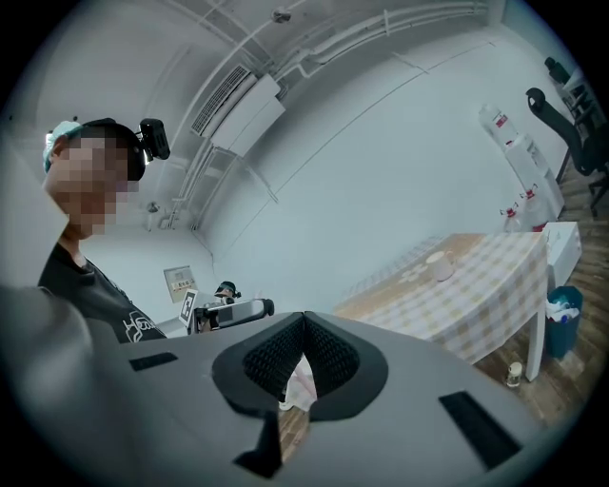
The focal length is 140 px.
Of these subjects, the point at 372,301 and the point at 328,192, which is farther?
the point at 328,192

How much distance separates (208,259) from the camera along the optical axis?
2.398 meters

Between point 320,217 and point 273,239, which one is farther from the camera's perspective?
point 273,239

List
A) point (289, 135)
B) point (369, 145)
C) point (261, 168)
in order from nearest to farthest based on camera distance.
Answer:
point (369, 145) < point (289, 135) < point (261, 168)

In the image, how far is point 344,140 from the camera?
131.3 centimetres

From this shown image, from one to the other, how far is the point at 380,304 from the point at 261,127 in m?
2.148

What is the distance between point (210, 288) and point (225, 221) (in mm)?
1177

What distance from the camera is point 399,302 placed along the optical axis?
20.83 inches

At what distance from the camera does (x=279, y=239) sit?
1751mm

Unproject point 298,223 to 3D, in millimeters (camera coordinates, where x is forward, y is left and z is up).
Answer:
(1624, 66, 229)

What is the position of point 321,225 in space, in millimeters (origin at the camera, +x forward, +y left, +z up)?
(1503, -181, 182)

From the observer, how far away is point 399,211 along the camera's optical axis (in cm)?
115.0

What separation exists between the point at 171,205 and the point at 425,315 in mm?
3015

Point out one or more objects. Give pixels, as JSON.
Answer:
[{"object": "cup", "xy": [440, 267]}]

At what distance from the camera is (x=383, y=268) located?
1.154 metres

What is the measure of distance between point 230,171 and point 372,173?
2.048m

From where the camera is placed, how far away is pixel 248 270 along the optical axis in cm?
203.2

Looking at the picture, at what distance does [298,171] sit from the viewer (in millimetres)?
1587
